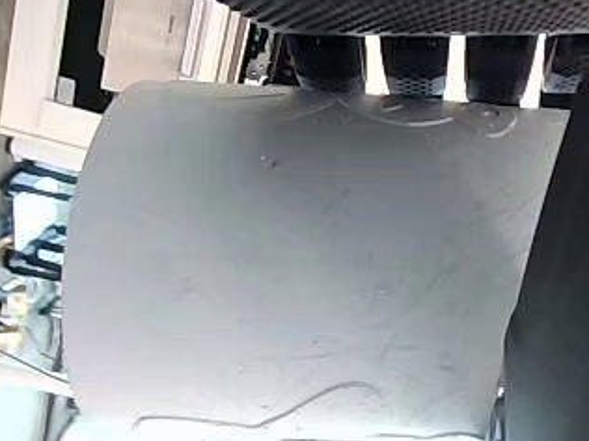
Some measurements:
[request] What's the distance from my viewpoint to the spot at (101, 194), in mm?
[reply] 102 millimetres
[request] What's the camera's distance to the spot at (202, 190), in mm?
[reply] 98 millimetres
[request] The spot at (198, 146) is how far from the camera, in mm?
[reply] 100 millimetres
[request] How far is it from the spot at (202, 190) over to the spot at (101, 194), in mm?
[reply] 17 millimetres
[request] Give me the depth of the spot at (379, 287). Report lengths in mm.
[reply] 87 millimetres
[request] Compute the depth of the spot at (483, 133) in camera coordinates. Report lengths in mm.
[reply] 86 millimetres
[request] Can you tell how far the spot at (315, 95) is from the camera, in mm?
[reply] 97 millimetres
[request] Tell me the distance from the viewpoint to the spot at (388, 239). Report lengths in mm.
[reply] 87 millimetres
